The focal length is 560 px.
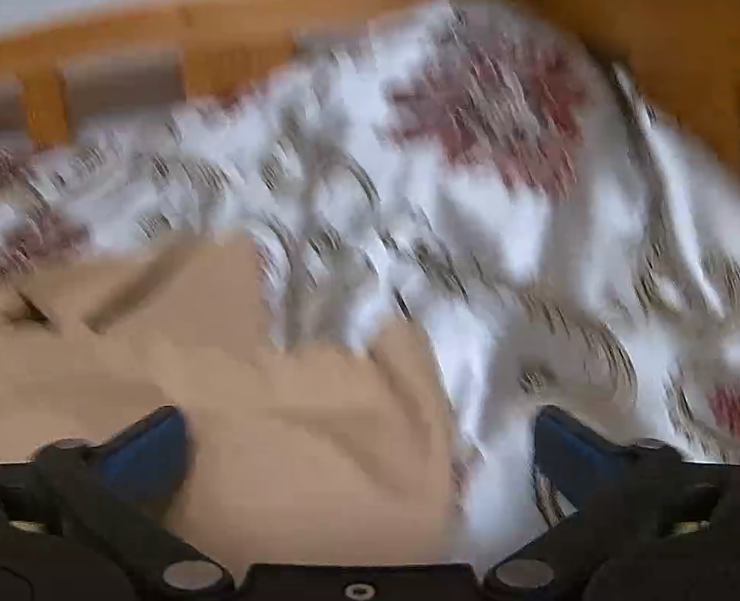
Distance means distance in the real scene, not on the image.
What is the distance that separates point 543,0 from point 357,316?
0.428 meters

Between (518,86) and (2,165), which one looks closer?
(518,86)

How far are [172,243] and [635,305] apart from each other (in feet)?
0.915

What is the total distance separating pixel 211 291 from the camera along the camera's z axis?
0.309 metres

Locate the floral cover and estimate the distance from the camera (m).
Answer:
(506,208), 0.313 m

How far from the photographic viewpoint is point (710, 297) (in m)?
0.233

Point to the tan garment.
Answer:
[51, 360]

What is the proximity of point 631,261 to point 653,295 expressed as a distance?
30 millimetres

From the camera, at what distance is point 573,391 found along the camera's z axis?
8.46 inches

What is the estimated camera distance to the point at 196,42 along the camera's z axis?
1.690 feet

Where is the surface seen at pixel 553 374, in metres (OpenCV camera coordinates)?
(0.076, 0.031, 0.226)

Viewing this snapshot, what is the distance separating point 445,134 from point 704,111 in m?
0.177

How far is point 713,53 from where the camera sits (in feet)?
0.938

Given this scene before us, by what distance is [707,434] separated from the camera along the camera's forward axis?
0.166 meters

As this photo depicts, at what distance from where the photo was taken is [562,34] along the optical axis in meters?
0.406

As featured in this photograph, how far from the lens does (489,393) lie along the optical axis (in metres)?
0.212

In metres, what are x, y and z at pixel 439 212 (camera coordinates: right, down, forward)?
(0.039, -0.050, 0.316)

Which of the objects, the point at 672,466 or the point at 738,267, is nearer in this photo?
the point at 672,466
